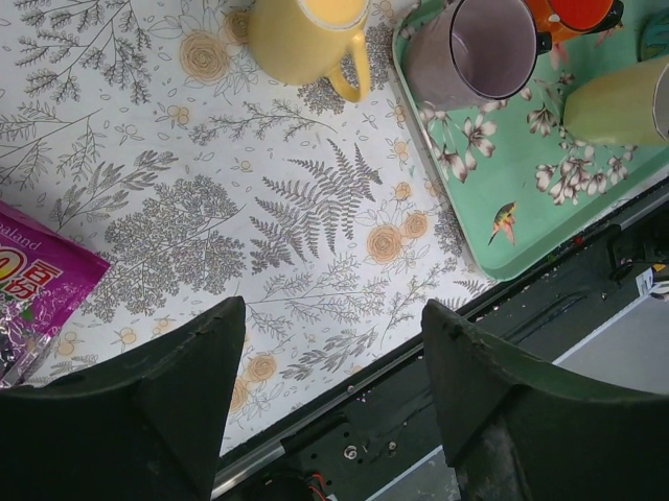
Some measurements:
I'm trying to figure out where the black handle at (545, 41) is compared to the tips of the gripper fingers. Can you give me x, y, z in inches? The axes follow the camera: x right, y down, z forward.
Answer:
(7.4, -8.2, 8.2)
